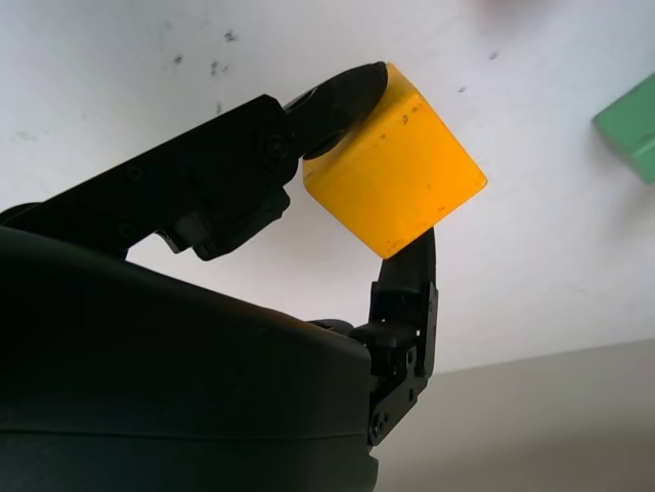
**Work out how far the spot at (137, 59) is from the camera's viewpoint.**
0.210 m

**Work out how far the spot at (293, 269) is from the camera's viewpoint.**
0.375 m

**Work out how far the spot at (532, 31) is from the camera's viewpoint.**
0.236 m

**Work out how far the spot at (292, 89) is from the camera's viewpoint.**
0.238 m

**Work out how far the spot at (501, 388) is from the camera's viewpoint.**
0.835 m

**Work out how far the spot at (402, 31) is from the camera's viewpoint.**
0.222 m

